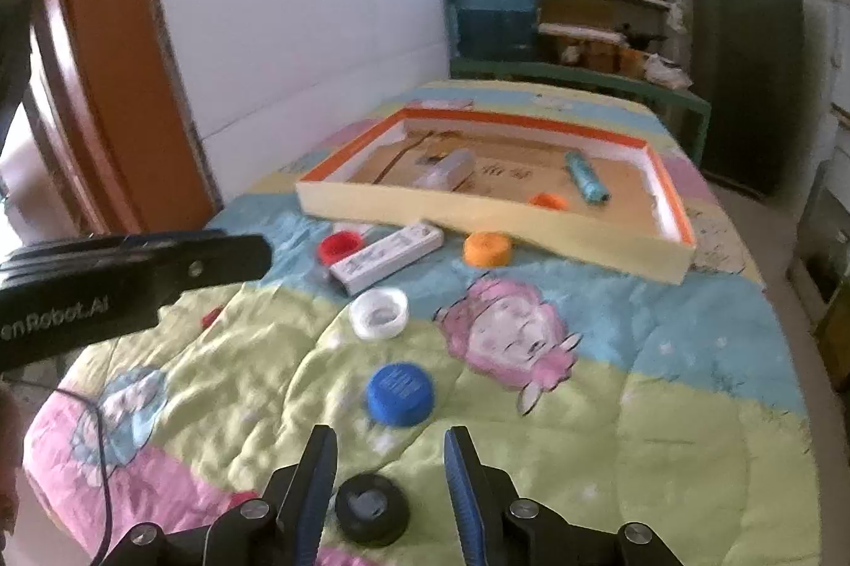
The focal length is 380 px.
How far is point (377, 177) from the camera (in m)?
0.335
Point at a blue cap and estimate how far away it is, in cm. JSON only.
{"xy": [400, 393], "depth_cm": 16.4}
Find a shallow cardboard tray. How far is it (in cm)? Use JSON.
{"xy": [486, 213], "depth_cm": 23.7}
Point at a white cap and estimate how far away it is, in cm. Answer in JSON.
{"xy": [378, 313], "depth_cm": 21.6}
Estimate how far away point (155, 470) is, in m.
0.162
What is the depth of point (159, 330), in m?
0.232
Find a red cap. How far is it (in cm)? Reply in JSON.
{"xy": [340, 246], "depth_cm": 25.9}
